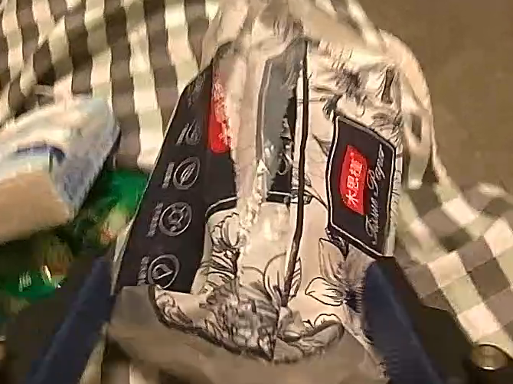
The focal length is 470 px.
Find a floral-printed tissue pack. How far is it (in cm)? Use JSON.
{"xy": [266, 213], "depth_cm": 10.0}
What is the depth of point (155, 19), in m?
0.210
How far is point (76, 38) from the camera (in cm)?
20.7
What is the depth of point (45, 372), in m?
0.071
